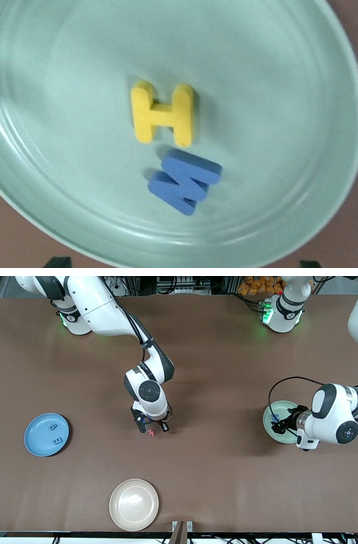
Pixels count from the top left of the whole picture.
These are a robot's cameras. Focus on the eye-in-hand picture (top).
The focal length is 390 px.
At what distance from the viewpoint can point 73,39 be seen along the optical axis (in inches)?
7.43

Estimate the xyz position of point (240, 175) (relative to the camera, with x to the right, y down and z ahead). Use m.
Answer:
(0.034, 0.023, 0.207)

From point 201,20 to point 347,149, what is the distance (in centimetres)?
8.5

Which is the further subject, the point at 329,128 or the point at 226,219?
the point at 226,219

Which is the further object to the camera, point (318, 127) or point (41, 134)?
point (41, 134)

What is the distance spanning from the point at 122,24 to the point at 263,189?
0.112m

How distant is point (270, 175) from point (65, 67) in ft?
0.390

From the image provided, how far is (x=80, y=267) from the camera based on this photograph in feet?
0.972

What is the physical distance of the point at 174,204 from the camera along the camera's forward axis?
220 mm

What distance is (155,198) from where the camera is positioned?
0.230 m

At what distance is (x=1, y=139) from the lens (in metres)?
0.220

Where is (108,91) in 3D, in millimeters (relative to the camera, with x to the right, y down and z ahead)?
(-35, -22, 200)

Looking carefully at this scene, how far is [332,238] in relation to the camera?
224 millimetres

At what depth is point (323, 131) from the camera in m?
0.175

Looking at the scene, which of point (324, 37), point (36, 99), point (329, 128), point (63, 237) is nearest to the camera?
point (324, 37)

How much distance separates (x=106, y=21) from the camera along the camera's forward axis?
0.589ft

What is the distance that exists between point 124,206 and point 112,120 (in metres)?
0.060
